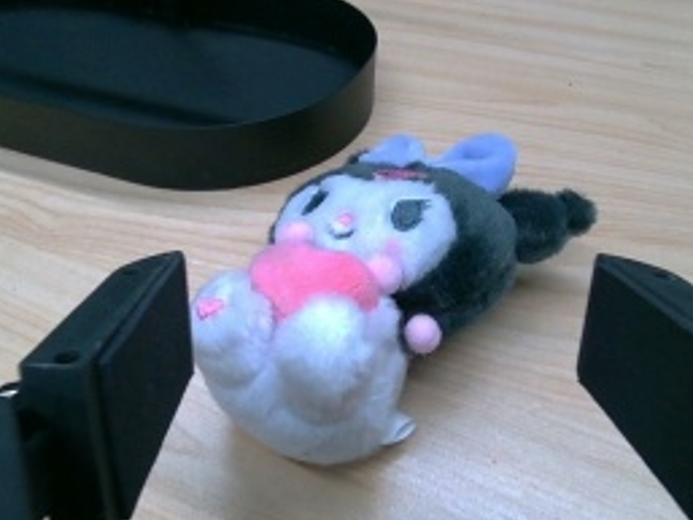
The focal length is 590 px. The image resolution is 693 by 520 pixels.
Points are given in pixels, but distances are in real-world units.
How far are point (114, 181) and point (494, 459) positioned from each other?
187 millimetres

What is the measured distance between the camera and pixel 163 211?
23.5 cm

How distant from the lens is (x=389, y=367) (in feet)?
0.467

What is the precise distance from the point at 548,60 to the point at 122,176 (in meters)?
0.238

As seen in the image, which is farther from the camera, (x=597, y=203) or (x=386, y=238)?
(x=597, y=203)

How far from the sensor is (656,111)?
0.956 ft

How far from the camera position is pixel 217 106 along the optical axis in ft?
0.954

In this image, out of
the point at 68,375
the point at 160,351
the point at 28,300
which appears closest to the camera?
the point at 68,375

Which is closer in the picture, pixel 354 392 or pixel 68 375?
pixel 68 375

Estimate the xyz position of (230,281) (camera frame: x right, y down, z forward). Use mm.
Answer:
(-28, 5, 140)

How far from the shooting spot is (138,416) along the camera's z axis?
78 millimetres

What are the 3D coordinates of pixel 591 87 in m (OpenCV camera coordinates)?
(0.128, -0.090, 0.308)

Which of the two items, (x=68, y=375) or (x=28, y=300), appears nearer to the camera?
(x=68, y=375)

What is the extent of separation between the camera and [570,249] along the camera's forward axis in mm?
219

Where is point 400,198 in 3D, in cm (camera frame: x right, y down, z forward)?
(1.4, -1.6, 15.7)

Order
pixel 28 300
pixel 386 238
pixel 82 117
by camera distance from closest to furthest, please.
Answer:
pixel 386 238 < pixel 28 300 < pixel 82 117

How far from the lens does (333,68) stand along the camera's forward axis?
12.43 inches

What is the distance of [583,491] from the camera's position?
0.153m

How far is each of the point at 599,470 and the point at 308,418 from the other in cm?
8.3

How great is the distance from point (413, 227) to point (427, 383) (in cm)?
5.3

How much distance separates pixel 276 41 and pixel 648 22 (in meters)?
0.232

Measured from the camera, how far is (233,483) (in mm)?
154

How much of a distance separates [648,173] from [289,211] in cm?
17.2
